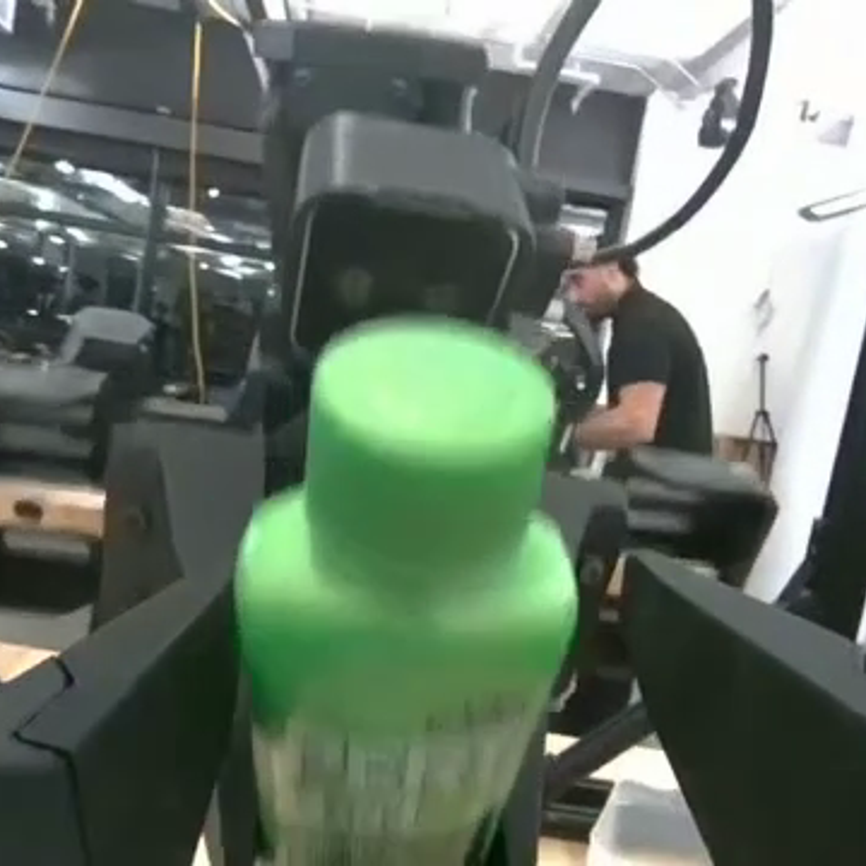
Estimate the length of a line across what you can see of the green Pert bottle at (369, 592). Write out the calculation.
Actual size ≈ 3.4 cm
Edge pixels: (236, 592), (573, 592)
Apparent size = 573 - 236 = 337 px
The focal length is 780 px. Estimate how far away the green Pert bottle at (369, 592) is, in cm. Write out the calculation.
Distance from the camera = focal length · actual size / apparent size = 780 · 3.4 / 337 = 7.9 cm
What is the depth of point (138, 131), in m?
4.401
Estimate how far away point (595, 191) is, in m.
4.549
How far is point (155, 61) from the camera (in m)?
4.357
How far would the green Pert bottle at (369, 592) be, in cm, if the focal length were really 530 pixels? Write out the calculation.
Distance from the camera = focal length · actual size / apparent size = 530 · 3.4 / 337 = 5.3 cm
